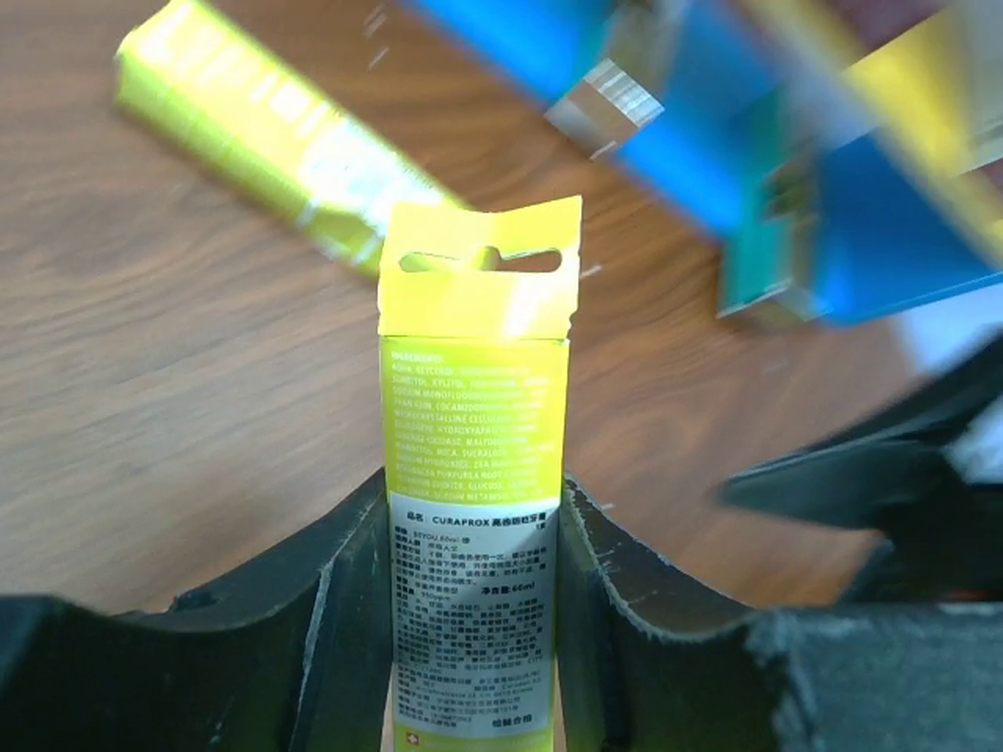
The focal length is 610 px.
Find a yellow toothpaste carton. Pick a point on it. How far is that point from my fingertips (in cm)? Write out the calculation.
Where the fingertips would meet: pixel (477, 482), depth ≈ 14.8 cm
Yellow toothpaste carton: pixel (472, 337), depth ≈ 10.4 cm
Forward = object depth − fingertip depth = 10.4 − 14.8 = -4.4 cm
Right of the fingertips ≈ 0.2 cm
Down from the fingertips ≈ -3.2 cm
Straight-line distance = √(forward² + right² + down²) = √((-4.4)² + 0.2² + (-3.2)²) = 5.4 cm
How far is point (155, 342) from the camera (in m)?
0.23
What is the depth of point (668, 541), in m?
0.36
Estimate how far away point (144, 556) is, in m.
0.22
